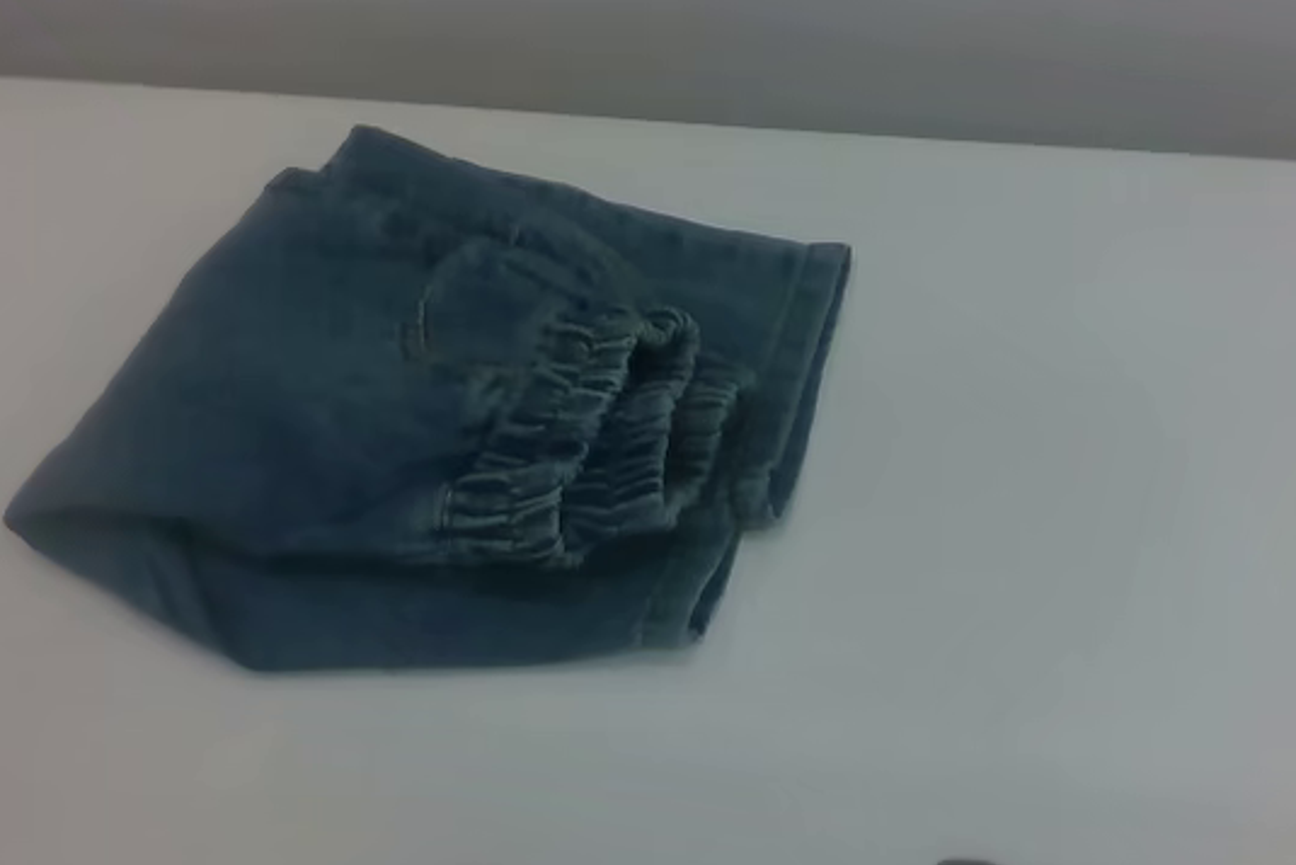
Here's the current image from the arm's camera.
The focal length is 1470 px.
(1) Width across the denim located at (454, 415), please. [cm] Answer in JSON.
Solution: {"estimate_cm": 27.0}
